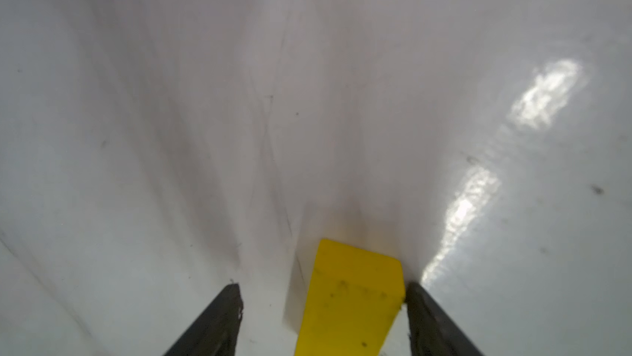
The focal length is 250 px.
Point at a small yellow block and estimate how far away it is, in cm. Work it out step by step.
Location: (355, 296)
Edge pixels: (304, 308), (388, 331)
Span in pixels = sqrt((388 - 304)^2 + (331 - 308)^2) = 87 px
Actual span: about 2.9 cm
Distance = focal length * actual span / span in pixels = 250 * 2.9 / 87 = 8.3 cm
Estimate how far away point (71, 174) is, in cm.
10.6
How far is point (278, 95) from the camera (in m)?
0.07
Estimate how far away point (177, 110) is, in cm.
8.4
